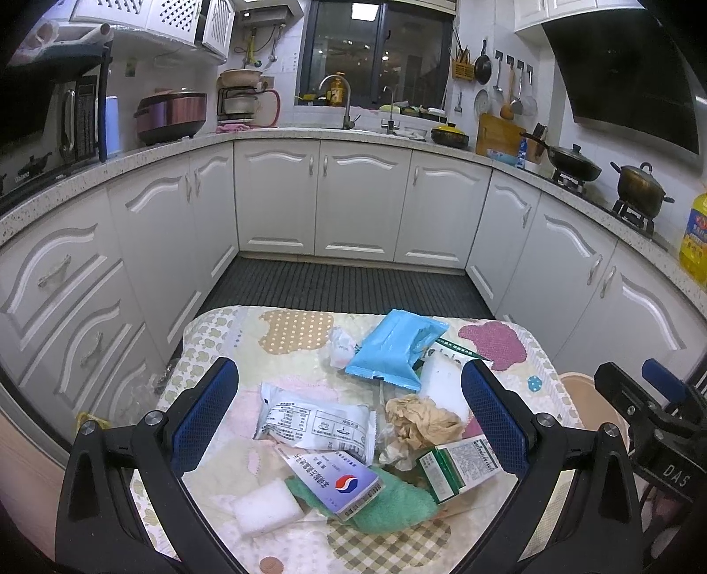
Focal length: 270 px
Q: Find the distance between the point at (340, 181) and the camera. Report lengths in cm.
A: 131.7 centimetres
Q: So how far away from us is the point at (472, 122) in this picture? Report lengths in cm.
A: 147.1 centimetres
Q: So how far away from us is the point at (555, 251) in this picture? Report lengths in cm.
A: 80.3 centimetres
